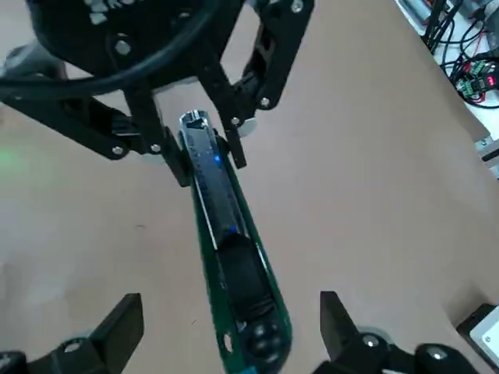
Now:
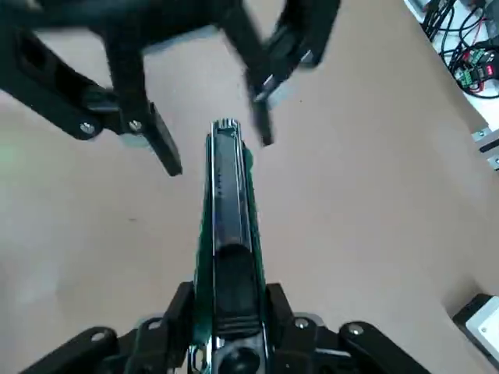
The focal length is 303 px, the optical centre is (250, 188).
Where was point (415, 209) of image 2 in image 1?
[418, 217]
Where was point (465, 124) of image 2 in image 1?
[467, 133]
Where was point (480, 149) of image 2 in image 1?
[483, 159]
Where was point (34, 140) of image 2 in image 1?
[48, 148]
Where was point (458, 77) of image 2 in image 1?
[459, 88]
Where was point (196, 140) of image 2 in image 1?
hidden
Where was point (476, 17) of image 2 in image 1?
[477, 30]
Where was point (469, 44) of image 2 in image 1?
[470, 55]
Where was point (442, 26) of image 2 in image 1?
[443, 39]
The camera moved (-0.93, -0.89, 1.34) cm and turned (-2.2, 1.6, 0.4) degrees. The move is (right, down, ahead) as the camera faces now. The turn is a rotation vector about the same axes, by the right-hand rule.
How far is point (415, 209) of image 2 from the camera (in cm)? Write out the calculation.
In image 1: (418, 217)
Lens distortion: small
Without the rotation = (418, 217) rotated by (2.2, -1.6, -0.4) degrees = (407, 204)
Disparity in x = 407 − 415 = -8 px, too small to triangulate
Depth by eye ≈ 54.5 cm
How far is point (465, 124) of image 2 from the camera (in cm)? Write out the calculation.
In image 1: (467, 133)
Lens distortion: small
Without the rotation = (467, 133) rotated by (2.2, -1.6, -0.4) degrees = (456, 121)
Disparity in x = 456 − 465 = -9 px, too small to triangulate
Depth by eye ≈ 57.4 cm
